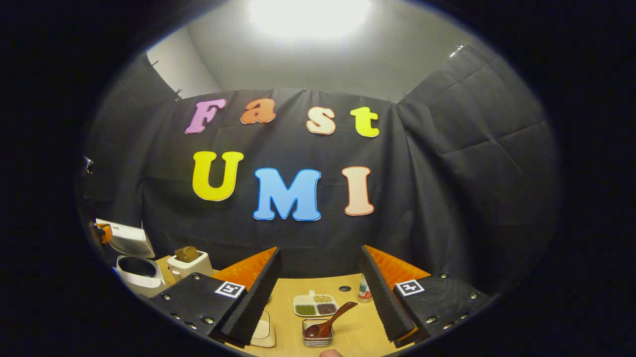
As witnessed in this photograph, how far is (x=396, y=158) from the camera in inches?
34.95

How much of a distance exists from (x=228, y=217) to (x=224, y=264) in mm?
320

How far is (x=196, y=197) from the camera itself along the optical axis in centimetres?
68.5

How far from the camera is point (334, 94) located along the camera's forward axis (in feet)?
3.380

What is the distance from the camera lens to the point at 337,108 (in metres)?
0.983

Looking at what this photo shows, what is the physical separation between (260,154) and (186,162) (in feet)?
1.609

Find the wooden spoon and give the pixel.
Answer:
[330,318]

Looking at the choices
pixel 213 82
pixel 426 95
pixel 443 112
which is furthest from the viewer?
pixel 213 82

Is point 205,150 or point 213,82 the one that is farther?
point 213,82

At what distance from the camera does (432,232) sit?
587 mm

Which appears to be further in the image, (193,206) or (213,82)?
(213,82)

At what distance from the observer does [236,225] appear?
71.0 cm

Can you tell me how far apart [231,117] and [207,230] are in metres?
0.774

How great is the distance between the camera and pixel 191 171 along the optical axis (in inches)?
27.59

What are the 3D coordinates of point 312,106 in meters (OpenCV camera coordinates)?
(-0.045, -0.555, 0.953)

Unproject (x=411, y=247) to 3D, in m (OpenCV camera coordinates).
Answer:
(0.496, 0.408, 0.680)

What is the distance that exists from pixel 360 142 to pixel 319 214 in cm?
54.3

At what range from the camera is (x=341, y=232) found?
0.780 meters
